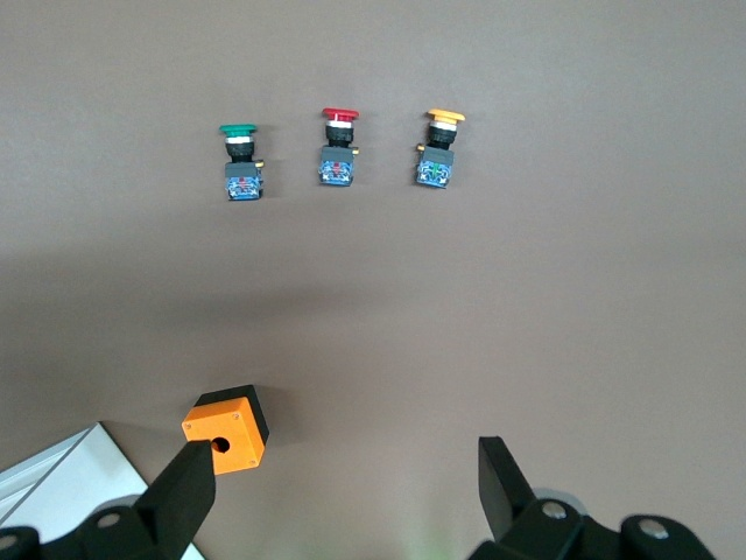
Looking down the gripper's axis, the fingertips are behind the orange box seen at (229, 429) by 34.2 cm.
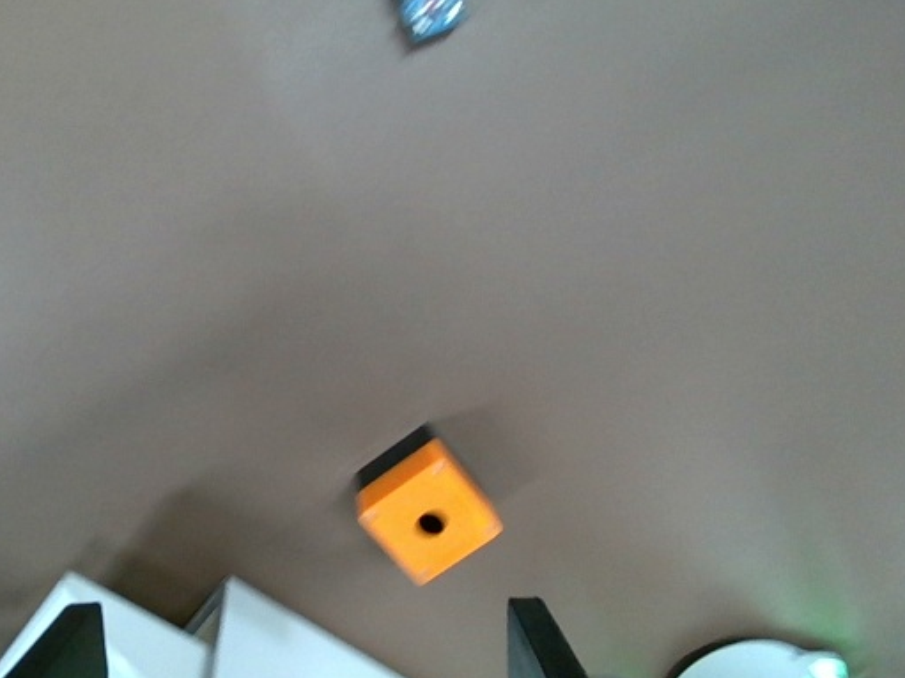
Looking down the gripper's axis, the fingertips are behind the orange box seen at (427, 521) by 32.8 cm.
